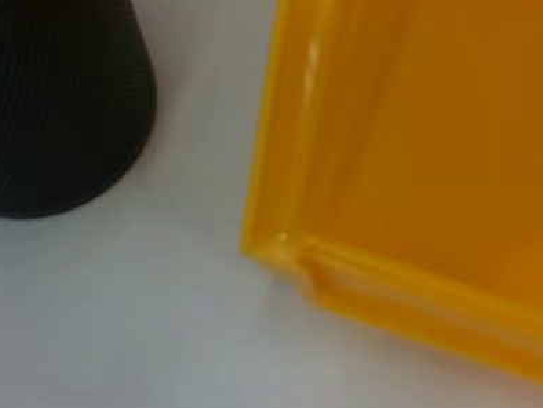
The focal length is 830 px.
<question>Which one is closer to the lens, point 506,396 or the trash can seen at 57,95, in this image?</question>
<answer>The trash can seen at 57,95.</answer>
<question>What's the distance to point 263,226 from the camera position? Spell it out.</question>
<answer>One hundred seventy-eight millimetres.</answer>
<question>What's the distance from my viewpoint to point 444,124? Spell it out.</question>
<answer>Two hundred fifty-three millimetres.</answer>
